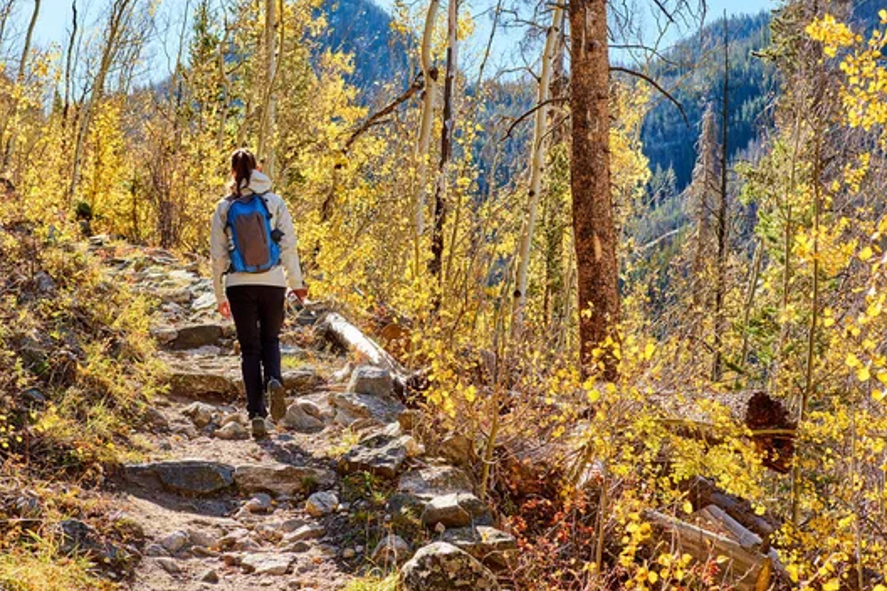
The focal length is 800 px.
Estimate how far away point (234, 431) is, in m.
6.129
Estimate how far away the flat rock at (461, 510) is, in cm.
430.5
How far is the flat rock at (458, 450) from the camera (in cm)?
526.6
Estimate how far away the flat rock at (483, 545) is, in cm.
409.0
